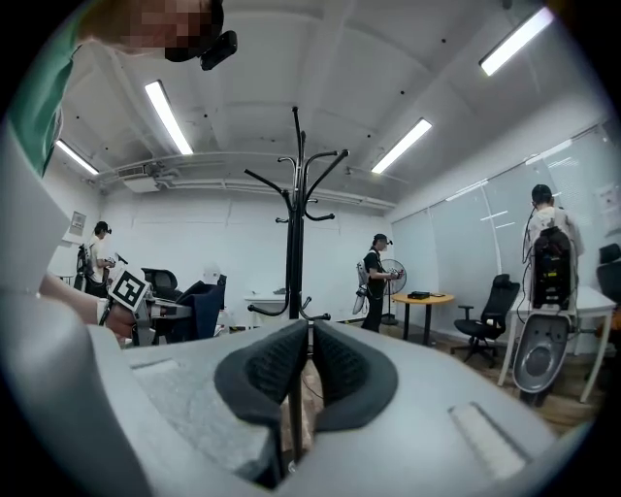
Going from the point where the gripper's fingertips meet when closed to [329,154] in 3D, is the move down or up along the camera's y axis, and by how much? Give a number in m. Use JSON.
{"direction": "up", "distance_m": 0.465}

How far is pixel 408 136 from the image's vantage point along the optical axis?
4.821 ft

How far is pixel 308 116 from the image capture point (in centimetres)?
213.7

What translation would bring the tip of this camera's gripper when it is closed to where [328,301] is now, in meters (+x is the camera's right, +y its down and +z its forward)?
(0.354, 1.138, 2.939)

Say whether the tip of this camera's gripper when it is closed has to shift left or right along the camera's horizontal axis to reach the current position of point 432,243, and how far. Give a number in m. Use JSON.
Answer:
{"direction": "right", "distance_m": 2.314}

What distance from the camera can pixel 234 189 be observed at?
254.4 cm

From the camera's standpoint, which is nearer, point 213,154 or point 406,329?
point 406,329

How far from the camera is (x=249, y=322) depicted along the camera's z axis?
2.524 metres

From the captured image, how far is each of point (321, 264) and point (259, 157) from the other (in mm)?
2647

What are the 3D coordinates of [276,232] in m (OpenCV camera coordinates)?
(-0.754, -0.290, 2.976)

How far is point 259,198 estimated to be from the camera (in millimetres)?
3002

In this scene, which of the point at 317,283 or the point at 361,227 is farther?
the point at 361,227

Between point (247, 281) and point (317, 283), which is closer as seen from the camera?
point (247, 281)

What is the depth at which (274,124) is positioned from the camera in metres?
2.250

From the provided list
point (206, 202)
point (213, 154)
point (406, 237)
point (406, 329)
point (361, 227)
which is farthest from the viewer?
point (361, 227)

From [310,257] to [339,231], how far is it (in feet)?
3.041

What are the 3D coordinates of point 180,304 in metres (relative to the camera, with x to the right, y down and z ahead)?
(-0.308, 0.136, 0.262)

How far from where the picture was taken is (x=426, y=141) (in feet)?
6.887

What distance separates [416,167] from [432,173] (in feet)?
1.397

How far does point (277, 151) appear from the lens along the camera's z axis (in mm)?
2945

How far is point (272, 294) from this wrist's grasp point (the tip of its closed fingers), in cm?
279.3

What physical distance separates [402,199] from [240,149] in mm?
3956

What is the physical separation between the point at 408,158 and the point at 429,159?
0.486 m

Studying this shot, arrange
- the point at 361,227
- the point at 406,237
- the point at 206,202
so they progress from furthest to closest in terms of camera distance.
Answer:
the point at 361,227
the point at 406,237
the point at 206,202

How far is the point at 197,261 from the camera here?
2448 mm

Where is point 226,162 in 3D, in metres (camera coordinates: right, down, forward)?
(-1.838, -1.797, 2.624)

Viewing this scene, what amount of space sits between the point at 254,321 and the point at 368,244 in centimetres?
308.7
